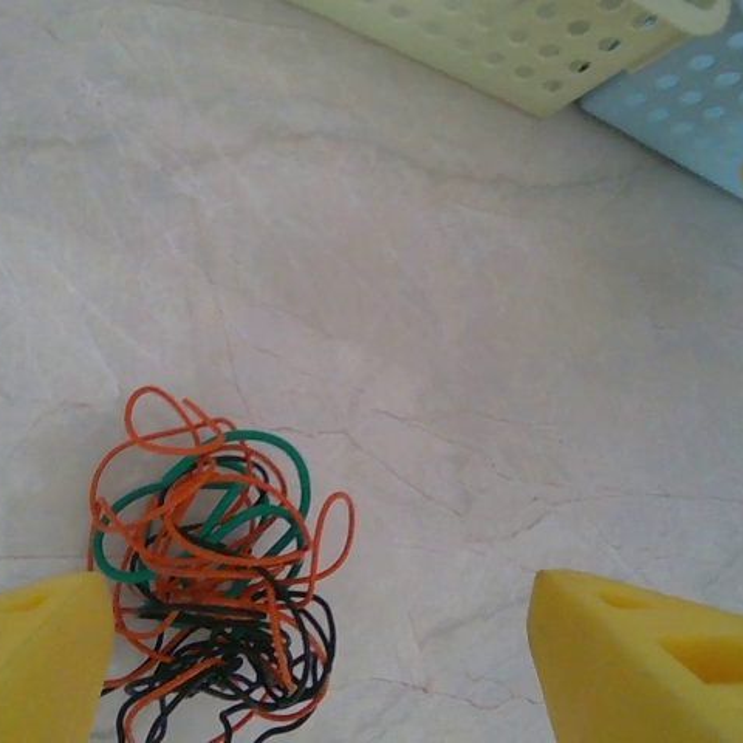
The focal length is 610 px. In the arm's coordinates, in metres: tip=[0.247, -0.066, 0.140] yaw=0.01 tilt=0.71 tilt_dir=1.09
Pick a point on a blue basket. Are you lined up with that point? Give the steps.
Blue basket: pixel (734, 89)
Where the gripper would land if lowered straight down: (192, 537)
Offset right in the image ≈ 0.203 m
Offset up in the image ≈ 0.169 m
Image right, in the arm's axes = (cos(yaw), sin(yaw)) = (cos(0.01), sin(0.01)) = (1.000, 0.010)
Image up, in the arm's axes = (-sin(yaw), cos(yaw)) = (-0.010, 1.000)
Move = offset right × image right + offset up × image up = 0.203 × (1.000, 0.010) + 0.169 × (-0.010, 1.000) = (0.201, 0.171) m
Target = tip + move = (0.247, -0.066) + (0.201, 0.171) = (0.448, 0.105) m
Distance to move = √(0.201² + 0.171²) = 0.264 m
Lined up (within 0.02 m)? 0.264 ≥ 0.02, so no
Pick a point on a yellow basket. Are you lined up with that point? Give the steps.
Yellow basket: pixel (537, 54)
Where the gripper would land if lowered straight down: (192, 537)
Offset right in the image ≈ 0.125 m
Offset up in the image ≈ 0.180 m
Image right, in the arm's axes = (cos(yaw), sin(yaw)) = (cos(0.01), sin(0.01)) = (1.000, 0.010)
Image up, in the arm's axes = (-sin(yaw), cos(yaw)) = (-0.010, 1.000)
Move = offset right × image right + offset up × image up = 0.125 × (1.000, 0.010) + 0.180 × (-0.010, 1.000) = (0.123, 0.181) m
Target = tip + move = (0.247, -0.066) + (0.123, 0.181) = (0.370, 0.115) m
Distance to move = √(0.123² + 0.181²) = 0.219 m
Lined up (within 0.02 m)? 0.219 ≥ 0.02, so no
